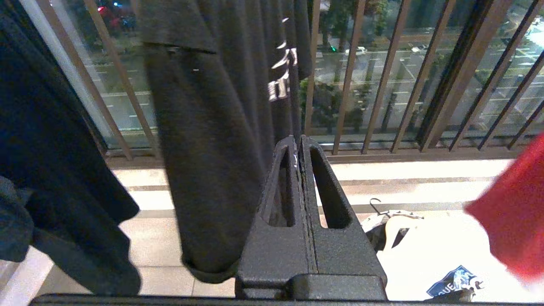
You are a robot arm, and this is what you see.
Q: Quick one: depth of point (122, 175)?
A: 129.4 centimeters
